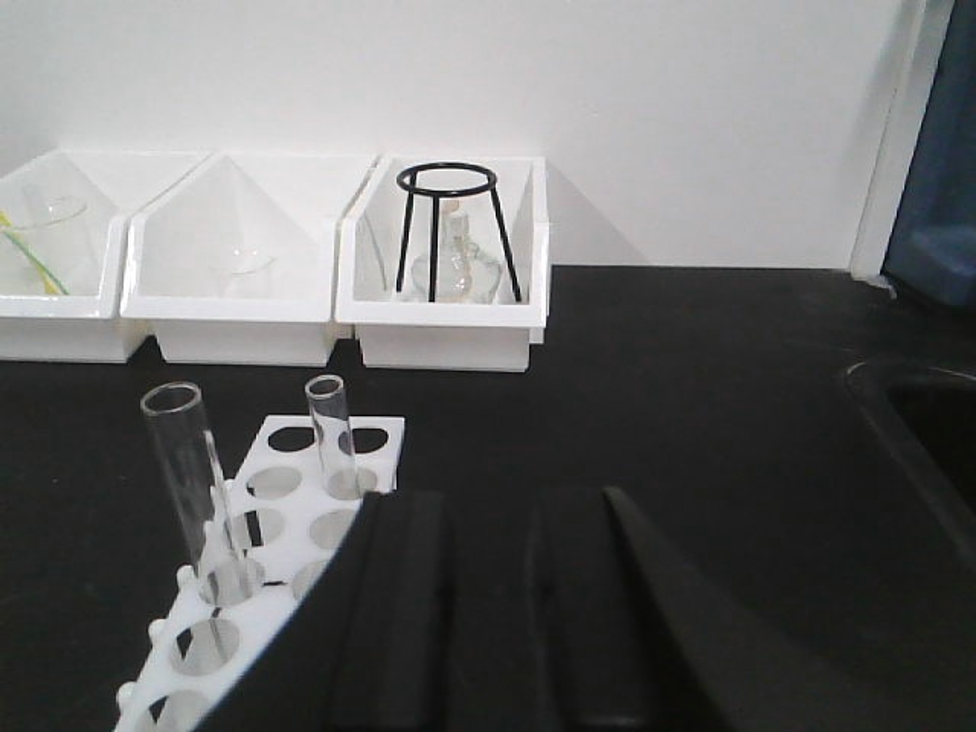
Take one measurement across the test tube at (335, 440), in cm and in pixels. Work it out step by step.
Physical size ~ 5.5 cm
Opposite edges: (322, 375), (347, 499)
Size in pixels = sqrt((347 - 322)**2 + (499 - 375)**2) = 126 px
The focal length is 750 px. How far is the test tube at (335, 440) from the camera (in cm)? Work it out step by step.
Distance = focal length * physical size / size in pixels = 750 * 5.5 / 126 = 32.7 cm
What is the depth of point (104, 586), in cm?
40.5
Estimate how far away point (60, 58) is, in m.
0.693
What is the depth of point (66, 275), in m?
0.630
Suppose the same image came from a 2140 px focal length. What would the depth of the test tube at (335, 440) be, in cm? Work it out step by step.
Distance = focal length * physical size / size in pixels = 2140 * 5.5 / 126 = 93.4 cm
